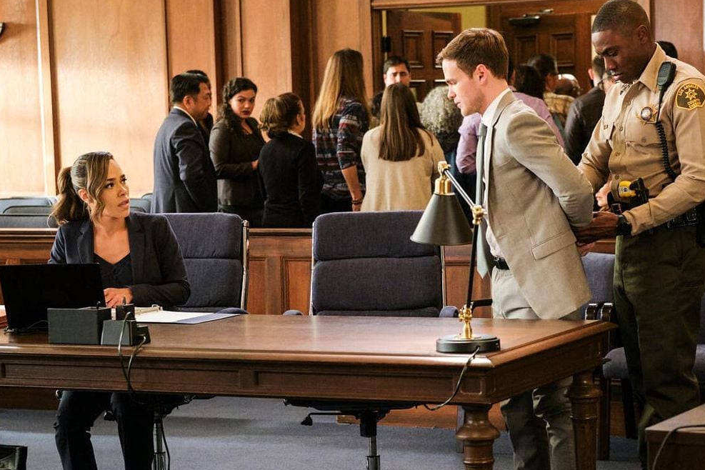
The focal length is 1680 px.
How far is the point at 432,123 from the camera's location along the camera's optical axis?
31.7 feet

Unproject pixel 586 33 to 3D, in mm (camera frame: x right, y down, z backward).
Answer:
(2234, -1930, -16053)

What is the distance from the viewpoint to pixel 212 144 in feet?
31.3

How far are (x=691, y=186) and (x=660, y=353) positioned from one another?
54cm

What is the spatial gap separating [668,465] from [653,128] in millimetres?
2150

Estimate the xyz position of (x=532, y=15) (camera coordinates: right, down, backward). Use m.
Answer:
(1.73, -2.11, -16.09)

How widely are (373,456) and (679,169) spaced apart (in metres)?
1.45

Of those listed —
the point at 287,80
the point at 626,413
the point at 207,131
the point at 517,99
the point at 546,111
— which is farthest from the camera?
the point at 287,80

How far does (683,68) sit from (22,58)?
29.6 feet

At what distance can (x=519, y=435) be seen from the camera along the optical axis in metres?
4.79

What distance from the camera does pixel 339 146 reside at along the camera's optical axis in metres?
9.01

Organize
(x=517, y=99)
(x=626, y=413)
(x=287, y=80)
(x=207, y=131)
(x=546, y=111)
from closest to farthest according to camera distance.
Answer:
1. (x=517, y=99)
2. (x=626, y=413)
3. (x=546, y=111)
4. (x=207, y=131)
5. (x=287, y=80)

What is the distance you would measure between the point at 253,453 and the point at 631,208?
2425 mm

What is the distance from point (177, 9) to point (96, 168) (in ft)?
22.2

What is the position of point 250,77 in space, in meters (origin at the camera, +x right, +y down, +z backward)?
(-0.74, -1.14, -12.19)

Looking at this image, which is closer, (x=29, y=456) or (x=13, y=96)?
(x=29, y=456)

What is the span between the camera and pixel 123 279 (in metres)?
5.92

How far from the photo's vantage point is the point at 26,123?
13.4 meters

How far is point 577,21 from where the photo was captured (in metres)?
16.1

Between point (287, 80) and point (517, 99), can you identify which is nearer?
point (517, 99)

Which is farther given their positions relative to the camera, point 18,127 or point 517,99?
point 18,127

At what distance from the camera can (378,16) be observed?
39.8ft

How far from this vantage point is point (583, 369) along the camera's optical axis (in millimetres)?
4622
